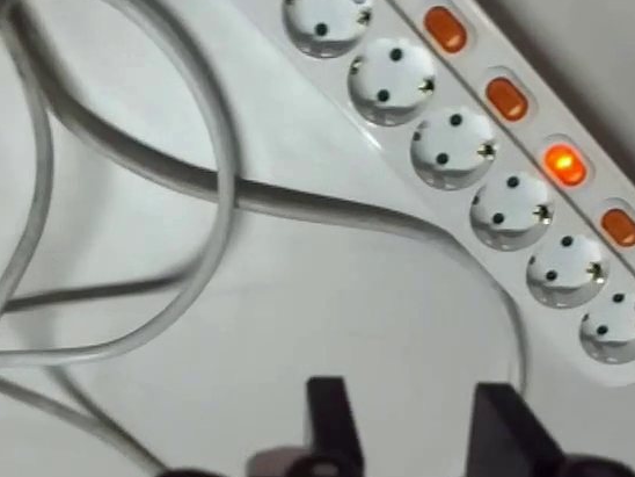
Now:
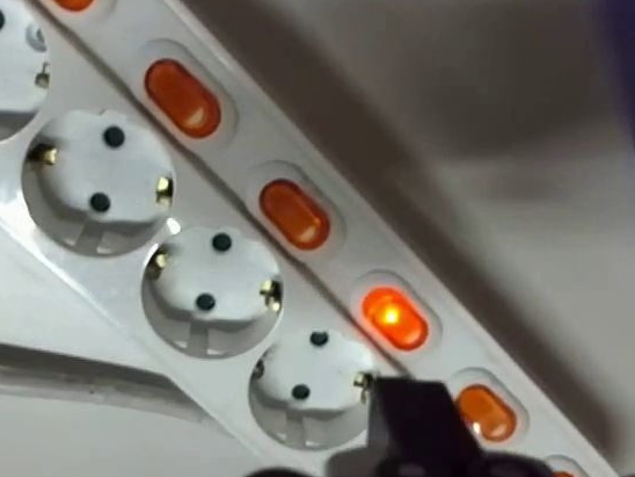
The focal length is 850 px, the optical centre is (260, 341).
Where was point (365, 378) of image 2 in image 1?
[541, 209]
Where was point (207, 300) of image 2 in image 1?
[443, 157]
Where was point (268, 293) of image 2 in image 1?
[483, 152]
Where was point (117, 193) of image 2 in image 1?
[394, 89]
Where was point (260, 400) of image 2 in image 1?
[474, 222]
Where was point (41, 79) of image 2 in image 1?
[363, 20]
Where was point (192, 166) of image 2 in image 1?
[448, 70]
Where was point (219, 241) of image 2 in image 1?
[454, 119]
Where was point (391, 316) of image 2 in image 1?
[563, 163]
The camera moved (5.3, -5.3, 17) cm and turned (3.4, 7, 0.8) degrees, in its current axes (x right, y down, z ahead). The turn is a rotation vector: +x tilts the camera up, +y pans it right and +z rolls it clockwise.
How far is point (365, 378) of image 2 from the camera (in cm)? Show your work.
Match in image 1: (541, 209)
Lens distortion: small
Corrected for the turn = (541, 209) rotated by (-3.4, -7, -0.8) degrees = (427, 261)
Parallax in y = 261 - 378 = -117 px
Pixels from centre = 261 - 341 = -80 px
Depth = (focal length × move down - pixels from centre × move ahead) / parallax = (850 × (-5.3) - (-80) × 17) / (-117) = (-4505 - (-1360)) / (-117) = -3145 / (-117) = 26.9 cm
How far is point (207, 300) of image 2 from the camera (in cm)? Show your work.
Match in image 1: (443, 157)
Lens distortion: small
Corrected for the turn = (443, 157) rotated by (-3.4, -7, -0.8) degrees = (333, 210)
Parallax in x = 333 - 207 = 126 px
Pixels from centre = 333 - 260 = 73 px
Depth = (focal length × move right - pixels from centre × move ahead) / parallax = (850 × 5.3 - 73 × 17) / 126 = (4505 - 1241) / 126 = 3264 / 126 = 25.9 cm
